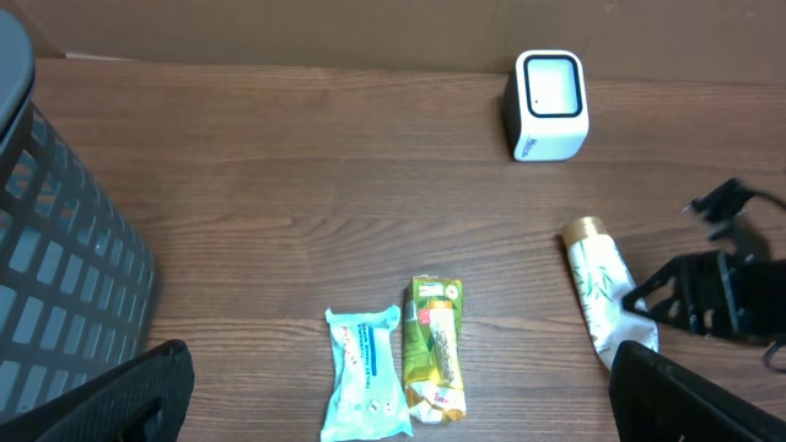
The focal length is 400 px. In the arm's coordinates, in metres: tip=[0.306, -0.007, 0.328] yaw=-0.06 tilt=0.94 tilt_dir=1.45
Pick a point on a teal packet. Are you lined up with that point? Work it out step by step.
Teal packet: pixel (366, 416)
Where the gripper would land if lowered straight down: (366, 412)
Error right in the picture ≈ 0.000 m
Error up in the picture ≈ -0.004 m
Picture right, in the arm's axes = (cos(yaw), sin(yaw)) = (cos(-0.06), sin(-0.06)) = (0.998, -0.060)
Picture up, in the arm's axes = (-sin(yaw), cos(yaw)) = (0.060, 0.998)
Move = error right × picture right + error up × picture up = 0.000 × (0.998, -0.060) + (-0.004) × (0.060, 0.998) = (0.000, -0.004) m
Target = tip + move = (0.306, -0.007) + (0.000, -0.004) = (0.306, -0.011) m
Length of the move = √(0.000² + (-0.004)²) = 0.004 m
Lined up (within 0.02 m)? 0.004 < 0.02, so yes
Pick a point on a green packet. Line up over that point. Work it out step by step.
Green packet: pixel (435, 294)
Where the gripper would land if lowered straight down: (366, 412)
Error right in the picture ≈ 0.065 m
Error up in the picture ≈ 0.107 m
Picture right, in the arm's axes = (cos(yaw), sin(yaw)) = (cos(-0.06), sin(-0.06)) = (0.998, -0.060)
Picture up, in the arm's axes = (-sin(yaw), cos(yaw)) = (0.060, 0.998)
Move = error right × picture right + error up × picture up = 0.065 × (0.998, -0.060) + 0.107 × (0.060, 0.998) = (0.071, 0.103) m
Target = tip + move = (0.306, -0.007) + (0.071, 0.103) = (0.377, 0.096) m
Length of the move = √(0.071² + 0.103²) = 0.125 m
Lined up to begin with (within 0.02 m)? 0.125 ≥ 0.02, so no
